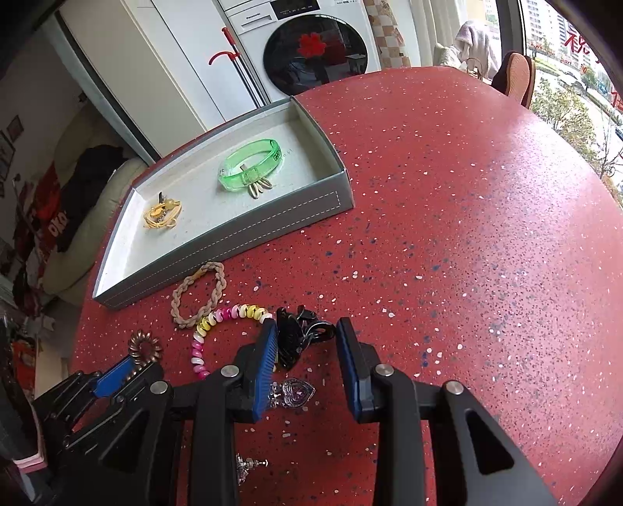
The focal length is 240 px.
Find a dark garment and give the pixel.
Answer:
(58, 228)

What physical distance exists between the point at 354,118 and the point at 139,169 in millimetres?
1045

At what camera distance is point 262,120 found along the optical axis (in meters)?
0.283

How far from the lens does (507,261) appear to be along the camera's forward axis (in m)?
0.116

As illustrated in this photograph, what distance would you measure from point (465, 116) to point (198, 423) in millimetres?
347

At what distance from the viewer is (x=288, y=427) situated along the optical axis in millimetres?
114

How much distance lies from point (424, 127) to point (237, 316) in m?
0.260

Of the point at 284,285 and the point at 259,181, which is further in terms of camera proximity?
the point at 259,181

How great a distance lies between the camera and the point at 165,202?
258 mm

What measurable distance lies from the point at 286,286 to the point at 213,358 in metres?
0.073

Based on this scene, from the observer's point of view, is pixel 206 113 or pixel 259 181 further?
pixel 206 113

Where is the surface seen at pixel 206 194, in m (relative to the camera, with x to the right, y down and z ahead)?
(-0.112, -0.082, 0.250)

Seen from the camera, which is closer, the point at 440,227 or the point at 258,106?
the point at 440,227

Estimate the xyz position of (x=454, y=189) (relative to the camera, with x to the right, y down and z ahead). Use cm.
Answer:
(11.8, -6.0, 15.6)

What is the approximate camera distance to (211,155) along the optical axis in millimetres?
304

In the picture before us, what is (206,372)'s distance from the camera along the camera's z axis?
0.140m

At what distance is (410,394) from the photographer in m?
0.061

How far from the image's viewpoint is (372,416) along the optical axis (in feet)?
0.204
